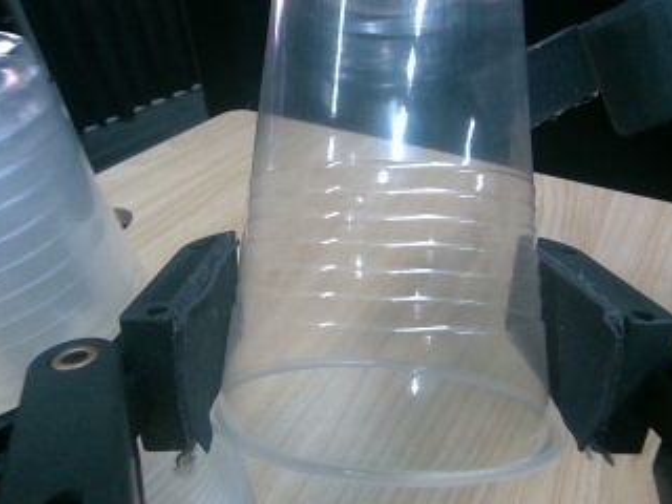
Q1. Guess how far the spot at pixel [185, 89] is from the lens.
A1. 244.2 centimetres

Q2. Guess how far the spot at pixel [328, 481] is from the lens.
A2. 19.9 centimetres

Q3. Guess how far the spot at pixel [34, 93] is from the lens.
A3. 8.2 centimetres

Q4. Guess how far the spot at pixel [612, 103] is from the lens.
A4. 9.5 centimetres

Q5. Guess how far the spot at pixel [234, 318] is from the lens.
A5. 8.9 centimetres

Q6. Guess how far the spot at pixel [133, 59] is from the lens.
A6. 213.8 centimetres

